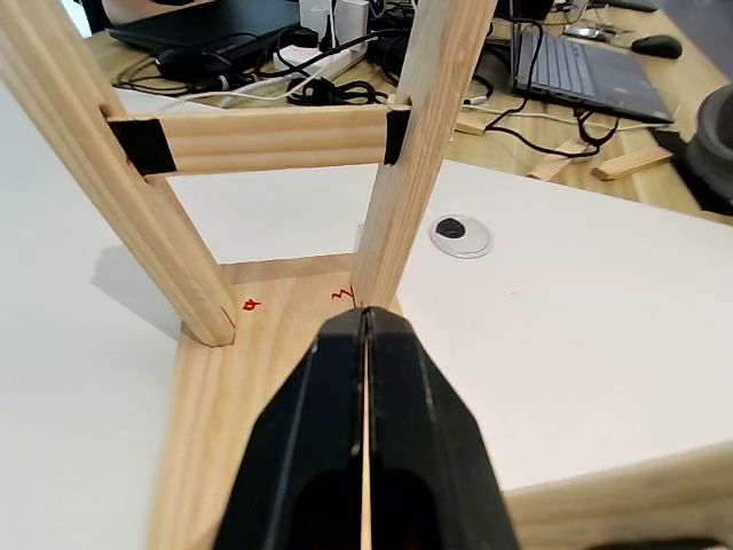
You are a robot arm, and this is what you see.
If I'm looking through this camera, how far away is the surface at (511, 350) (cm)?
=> 22.1 centimeters
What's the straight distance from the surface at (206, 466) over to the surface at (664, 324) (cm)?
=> 29.8 centimeters
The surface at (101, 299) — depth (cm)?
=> 22.4 centimeters
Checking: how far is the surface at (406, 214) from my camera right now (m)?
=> 0.167 meters
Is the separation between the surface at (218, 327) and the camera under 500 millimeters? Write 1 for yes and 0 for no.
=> 1
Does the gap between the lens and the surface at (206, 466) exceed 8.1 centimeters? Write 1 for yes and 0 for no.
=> 1
